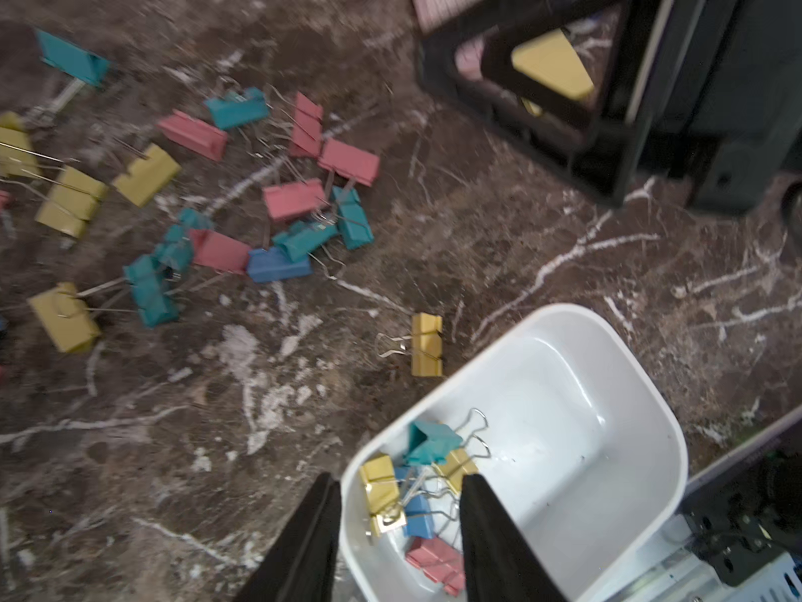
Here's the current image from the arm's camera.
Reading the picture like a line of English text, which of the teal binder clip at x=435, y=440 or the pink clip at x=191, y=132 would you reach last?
The teal binder clip
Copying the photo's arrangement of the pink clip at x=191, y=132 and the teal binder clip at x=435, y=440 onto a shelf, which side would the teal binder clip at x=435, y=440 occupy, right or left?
Right
